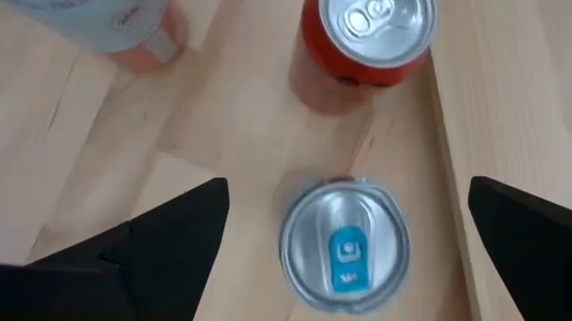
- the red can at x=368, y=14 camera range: 0.150 m
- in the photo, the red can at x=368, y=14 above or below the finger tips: above
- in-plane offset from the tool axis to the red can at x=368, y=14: right: 0.010 m, up: 0.049 m
